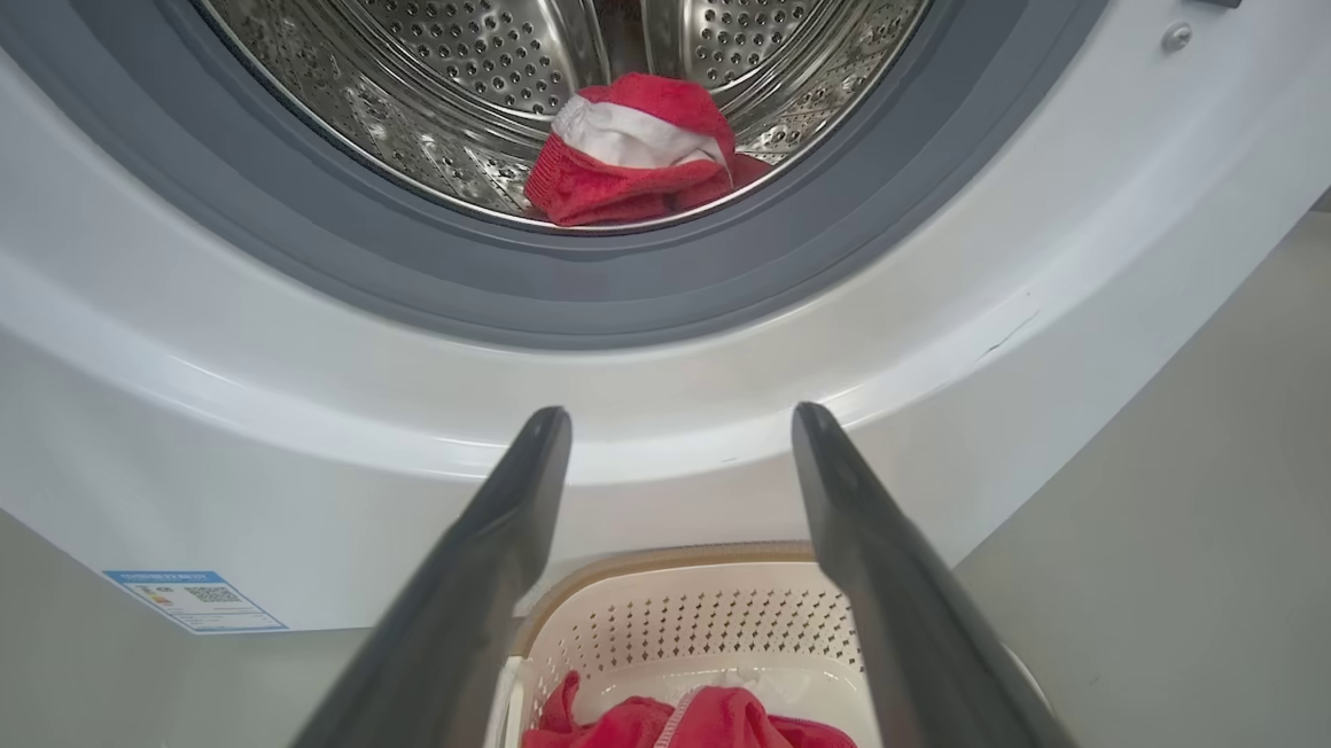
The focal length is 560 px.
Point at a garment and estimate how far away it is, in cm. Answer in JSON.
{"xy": [640, 161], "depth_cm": 28.7}
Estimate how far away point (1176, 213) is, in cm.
22.3
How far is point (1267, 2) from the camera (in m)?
0.18
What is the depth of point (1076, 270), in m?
0.25
